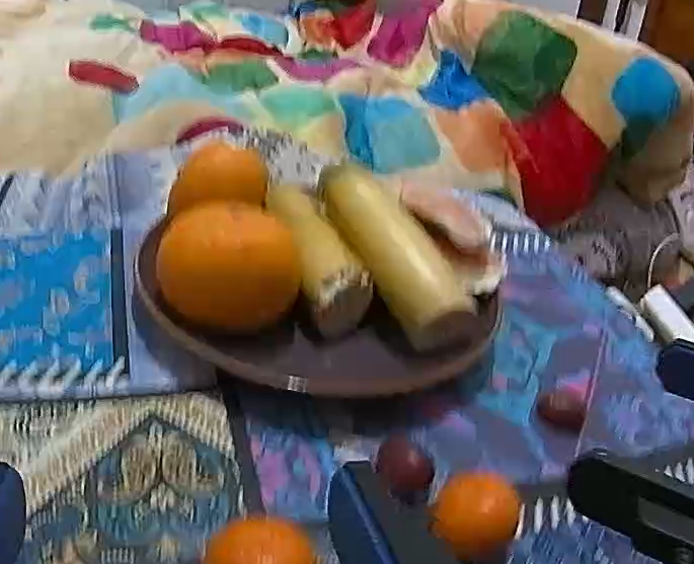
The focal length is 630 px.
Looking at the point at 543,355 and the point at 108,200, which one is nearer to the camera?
the point at 543,355

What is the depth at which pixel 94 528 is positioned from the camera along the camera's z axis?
0.20 meters

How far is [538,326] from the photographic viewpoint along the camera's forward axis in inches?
14.18

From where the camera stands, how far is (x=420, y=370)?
0.934 ft

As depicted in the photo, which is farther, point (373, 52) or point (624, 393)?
point (373, 52)

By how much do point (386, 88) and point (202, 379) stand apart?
59.2 cm

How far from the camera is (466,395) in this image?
0.30 meters

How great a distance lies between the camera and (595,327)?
369mm

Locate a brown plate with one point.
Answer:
(381, 368)

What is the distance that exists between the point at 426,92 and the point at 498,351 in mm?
573

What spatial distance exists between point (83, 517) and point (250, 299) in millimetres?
116

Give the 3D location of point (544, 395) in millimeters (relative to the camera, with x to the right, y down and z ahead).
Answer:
(102, 54, 301)

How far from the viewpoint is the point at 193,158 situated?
0.32 meters

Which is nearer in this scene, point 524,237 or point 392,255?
point 392,255

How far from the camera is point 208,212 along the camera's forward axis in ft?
0.91

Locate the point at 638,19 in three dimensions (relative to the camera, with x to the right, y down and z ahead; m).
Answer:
(0.847, -0.704, 1.478)

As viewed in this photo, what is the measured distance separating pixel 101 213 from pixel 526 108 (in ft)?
1.87

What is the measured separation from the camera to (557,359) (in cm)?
33.9

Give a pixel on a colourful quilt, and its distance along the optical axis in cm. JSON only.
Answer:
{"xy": [77, 99], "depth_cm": 56.3}
